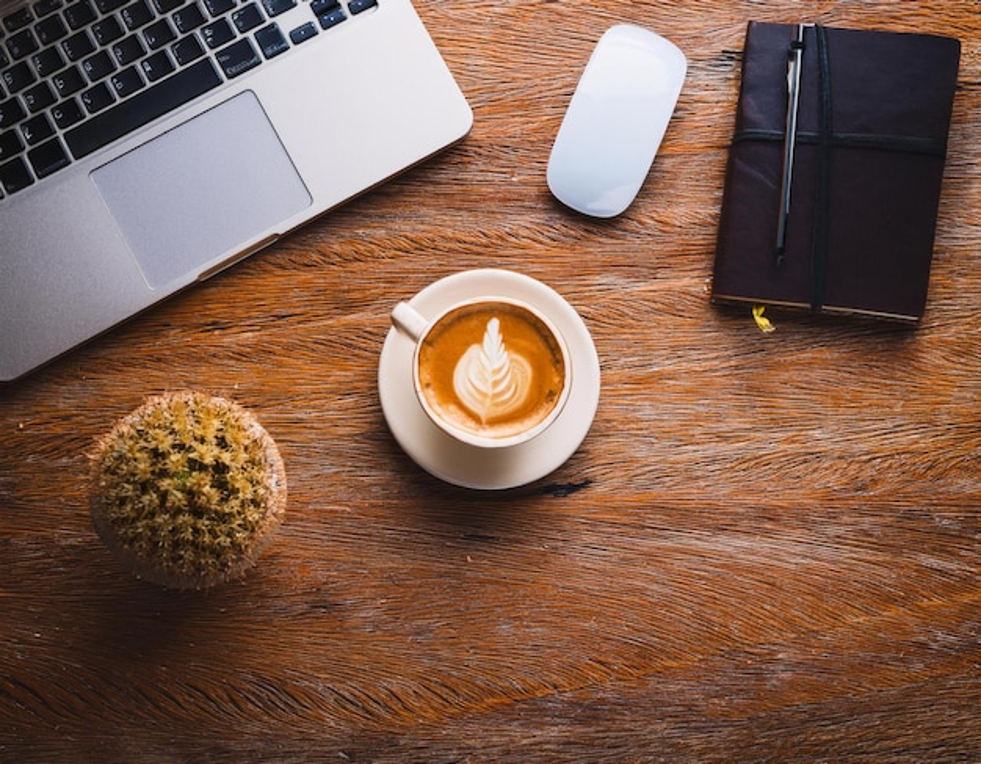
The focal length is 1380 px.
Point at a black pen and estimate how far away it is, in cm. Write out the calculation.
Location: (790, 130)
Endpoints: (778, 262), (800, 24)
Apparent size = sqrt((800 - 778)^2 + (262 - 24)^2) = 239 px
Real size ≈ 13.9 cm
Distance = focal length * real size / apparent size = 1380 * 13.9 / 239 = 80.3 cm
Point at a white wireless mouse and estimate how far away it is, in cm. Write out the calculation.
Location: (616, 121)
Endpoints: (579, 211), (652, 32)
Apparent size = sqrt((652 - 579)^2 + (211 - 32)^2) = 193 px
Real size ≈ 11.4 cm
Distance = focal length * real size / apparent size = 1380 * 11.4 / 193 = 81.5 cm
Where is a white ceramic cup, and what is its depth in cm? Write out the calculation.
Location: (485, 367)
Endpoints: (394, 309), (555, 419)
Apparent size = sqrt((555 - 394)^2 + (419 - 309)^2) = 195 px
Real size ≈ 11.0 cm
Distance = focal length * real size / apparent size = 1380 * 11.0 / 195 = 77.8 cm
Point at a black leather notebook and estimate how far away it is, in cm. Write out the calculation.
Location: (837, 170)
Endpoints: (806, 308), (868, 32)
Apparent size = sqrt((868 - 806)^2 + (308 - 32)^2) = 283 px
Real size ≈ 16.5 cm
Distance = focal length * real size / apparent size = 1380 * 16.5 / 283 = 80.5 cm
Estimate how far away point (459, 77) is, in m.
0.833
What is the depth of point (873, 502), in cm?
82.5
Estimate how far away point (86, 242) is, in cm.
79.0
